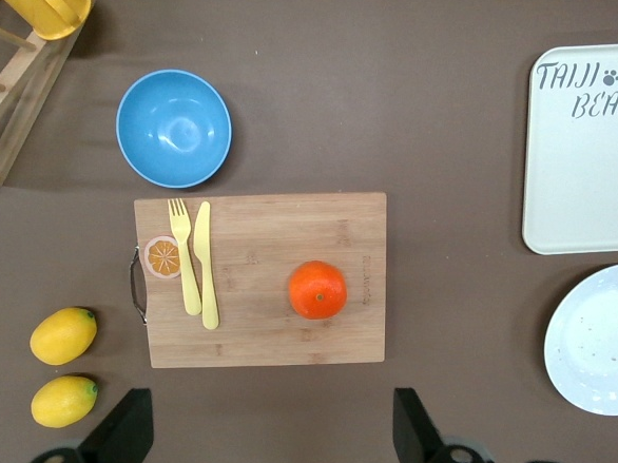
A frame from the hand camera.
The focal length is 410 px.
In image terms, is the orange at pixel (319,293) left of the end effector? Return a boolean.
false
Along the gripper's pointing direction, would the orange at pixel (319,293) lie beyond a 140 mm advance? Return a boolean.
true
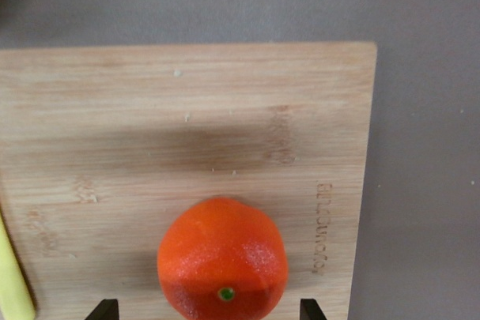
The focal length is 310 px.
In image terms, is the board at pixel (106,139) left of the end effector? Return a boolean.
true
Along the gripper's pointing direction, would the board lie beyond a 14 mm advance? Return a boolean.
true
